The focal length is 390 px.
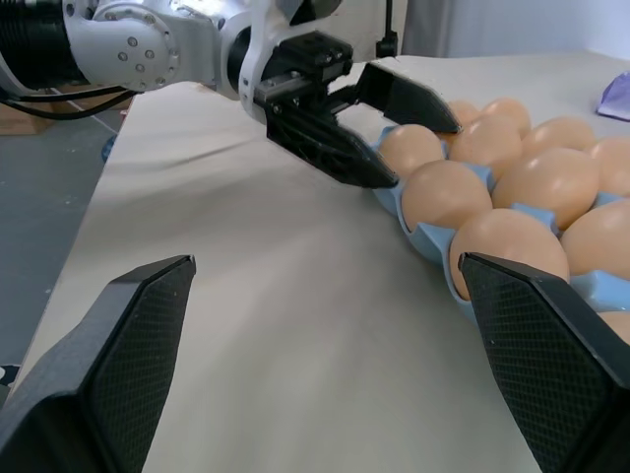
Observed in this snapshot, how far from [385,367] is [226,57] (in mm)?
203

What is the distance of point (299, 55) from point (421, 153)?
83 mm

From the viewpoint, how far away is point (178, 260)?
0.310ft

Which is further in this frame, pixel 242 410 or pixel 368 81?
pixel 368 81

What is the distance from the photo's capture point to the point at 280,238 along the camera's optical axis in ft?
0.76

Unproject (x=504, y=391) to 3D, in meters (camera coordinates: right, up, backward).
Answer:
(0.041, -0.033, -0.082)

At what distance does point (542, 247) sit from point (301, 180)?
7.15 inches

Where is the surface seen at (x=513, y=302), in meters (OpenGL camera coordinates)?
(0.042, -0.013, -0.079)

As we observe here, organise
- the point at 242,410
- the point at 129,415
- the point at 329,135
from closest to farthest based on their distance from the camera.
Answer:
the point at 129,415 → the point at 242,410 → the point at 329,135

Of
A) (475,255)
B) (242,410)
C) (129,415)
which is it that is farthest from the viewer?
(242,410)

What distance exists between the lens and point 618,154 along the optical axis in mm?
200

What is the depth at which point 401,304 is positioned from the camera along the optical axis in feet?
0.61

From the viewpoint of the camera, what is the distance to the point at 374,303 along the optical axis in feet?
0.61

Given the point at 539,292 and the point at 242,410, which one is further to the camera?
the point at 242,410

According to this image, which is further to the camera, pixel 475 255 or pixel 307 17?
pixel 307 17

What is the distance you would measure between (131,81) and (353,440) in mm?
239

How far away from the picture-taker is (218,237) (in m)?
0.23

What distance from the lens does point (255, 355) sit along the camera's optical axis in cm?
16.3

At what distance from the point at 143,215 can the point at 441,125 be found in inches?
7.82

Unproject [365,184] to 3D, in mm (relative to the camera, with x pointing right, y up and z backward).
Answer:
(30, 28, -210)

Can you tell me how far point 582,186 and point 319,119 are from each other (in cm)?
13.1

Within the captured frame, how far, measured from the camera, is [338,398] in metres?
0.15

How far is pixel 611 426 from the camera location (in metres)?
0.06
